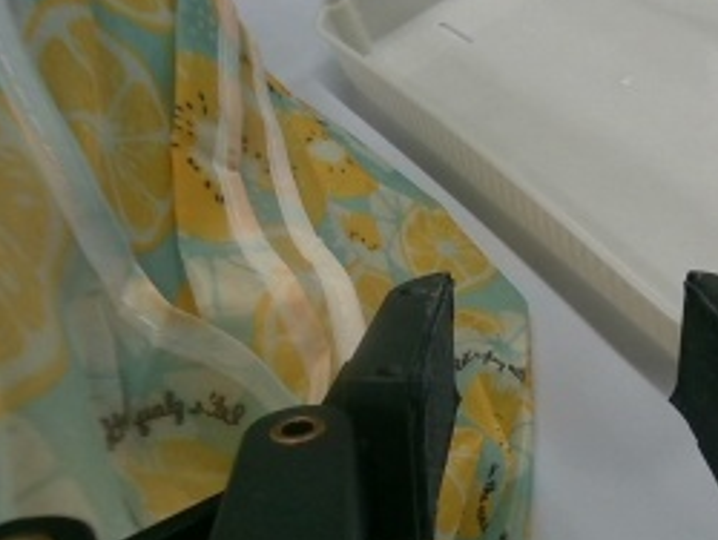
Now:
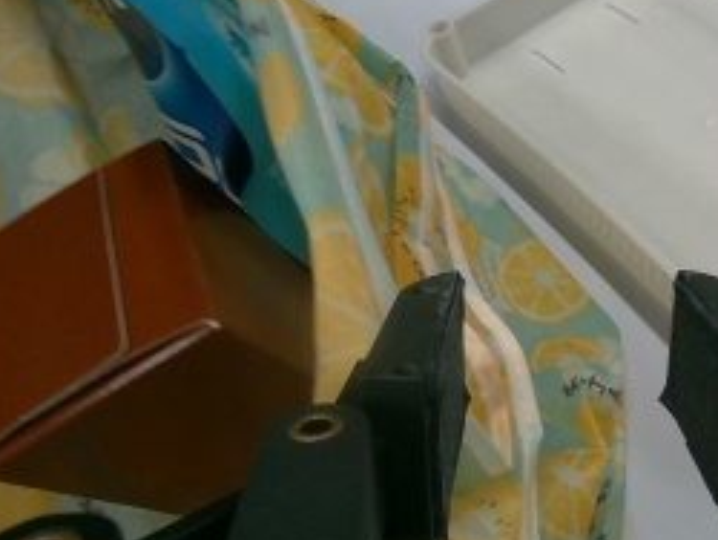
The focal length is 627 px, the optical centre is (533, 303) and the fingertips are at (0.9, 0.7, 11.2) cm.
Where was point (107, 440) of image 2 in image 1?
out of view
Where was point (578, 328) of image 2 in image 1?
[479, 301]
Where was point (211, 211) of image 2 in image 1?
out of view
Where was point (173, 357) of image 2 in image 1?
out of view
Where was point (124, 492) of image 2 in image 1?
out of view
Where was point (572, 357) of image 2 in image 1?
[468, 331]
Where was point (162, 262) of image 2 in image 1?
out of view
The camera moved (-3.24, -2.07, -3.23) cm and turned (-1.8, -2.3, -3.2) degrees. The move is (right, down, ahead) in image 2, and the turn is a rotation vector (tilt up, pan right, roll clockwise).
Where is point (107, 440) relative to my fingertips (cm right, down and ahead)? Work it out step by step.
Match in image 1: out of view, so can't triangulate
Depth ≈ 11.3 cm
Right of the camera = (x − centre x) × depth / focal length = (107 − 533) × 11.3 / 627 = -7.7 cm
Down from the camera = (y − centre y) × depth / focal length = (440 − 303) × 11.3 / 627 = 2.5 cm
From the fingertips = (right, down, depth) − fingertips = (-7.7, 2.5, 11.3) − (0.9, 0.7, 11.2) = (-8.6, 1.8, 0.1) cm
Would closing now pinch that exact spot? no
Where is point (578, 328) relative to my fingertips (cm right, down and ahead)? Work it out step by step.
Match in image 1: (479, 301)
Lens distortion: small
Corrected for the turn = (479, 301) rotated by (1.8, 2.3, 3.2) degrees = (505, 279)
Disparity in x = 505 − 578 = -73 px
Pixels from centre = 505 − 533 = -28 px
Depth = (focal length × move right − pixels from centre × move ahead) / disparity = (627 × (-3.24) − (-28) × (-3.23)) / (-73) = (-2031.48 − 90.44) / (-73) = -2121.92 / (-73) = 29.1 cm
Right of the camera = (x − centre x) × depth / focal length = (578 − 533) × 29.1 / 627 = 2.1 cm
Down from the camera = (y − centre y) × depth / focal length = (328 − 303) × 29.1 / 627 = 1.2 cm
From the fingertips = (right, down, depth) − fingertips = (2.1, 1.2, 29.1) − (0.9, 0.7, 11.2) = (1.2, 0.5, 17.9) cm
Would closing now pinch that exact spot? no
